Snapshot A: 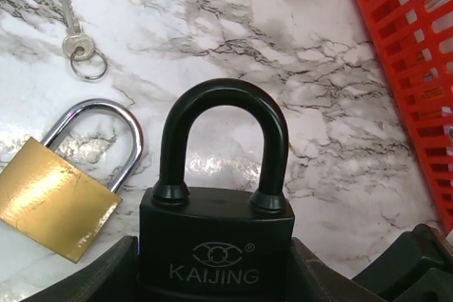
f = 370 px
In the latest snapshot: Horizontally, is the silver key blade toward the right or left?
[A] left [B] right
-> A
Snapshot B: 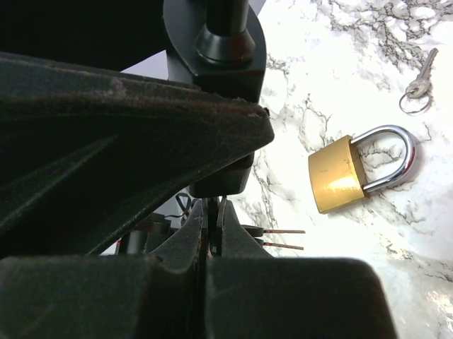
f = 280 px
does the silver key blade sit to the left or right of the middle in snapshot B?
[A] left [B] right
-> B
